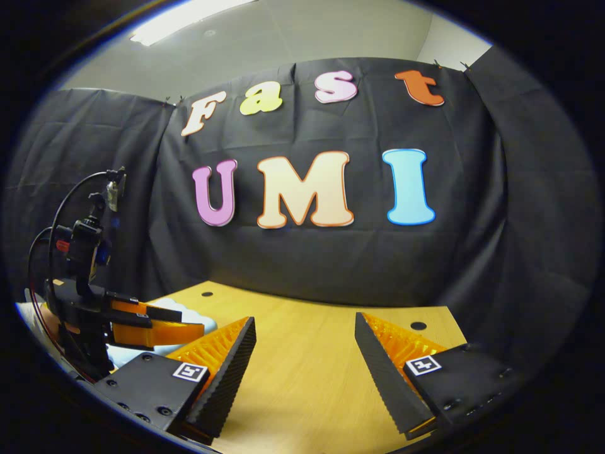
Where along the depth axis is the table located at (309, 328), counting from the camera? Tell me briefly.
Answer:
Depth: 591 mm.
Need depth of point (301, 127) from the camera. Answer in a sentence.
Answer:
The camera is 772 mm from point (301, 127).
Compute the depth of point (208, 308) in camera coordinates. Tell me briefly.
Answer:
Looks like 705 mm.
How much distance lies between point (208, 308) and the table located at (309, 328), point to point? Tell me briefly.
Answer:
Close to 428 mm.
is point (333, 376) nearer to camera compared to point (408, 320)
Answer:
yes
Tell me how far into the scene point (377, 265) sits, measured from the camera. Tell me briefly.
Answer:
Close to 696 mm.
